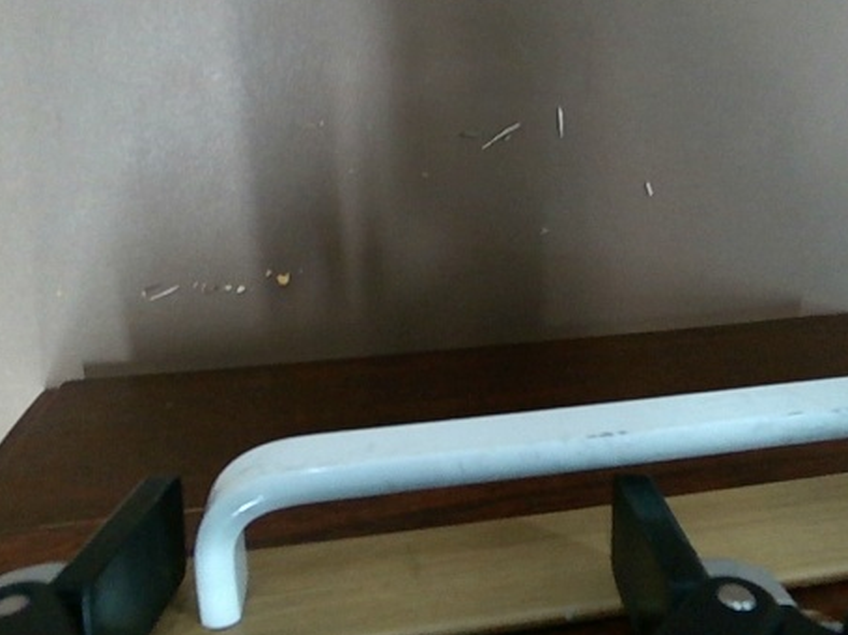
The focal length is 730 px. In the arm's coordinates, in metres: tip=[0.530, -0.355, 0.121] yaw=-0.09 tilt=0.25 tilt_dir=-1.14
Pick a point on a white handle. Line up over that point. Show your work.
White handle: pixel (288, 473)
Where the gripper would land: (395, 494)
Error right in the picture ≈ -0.019 m
Error up in the picture ≈ 0.029 m
Picture right, in the arm's axes = (cos(yaw), sin(yaw)) = (cos(-0.09), sin(-0.09)) = (0.996, -0.090)
Picture up, in the arm's axes = (-sin(yaw), cos(yaw)) = (0.090, 0.996)
Move = error right × picture right + error up × picture up = -0.019 × (0.996, -0.090) + 0.029 × (0.090, 0.996) = (-0.016, 0.031) m
New position = tip + move = (0.530, -0.355) + (-0.016, 0.031) = (0.514, -0.324) m
Length of the move = √((-0.016)² + 0.031²) = 0.035 m
Lined up before the move (within 0.02 m)? 0.035 ≥ 0.02, so no
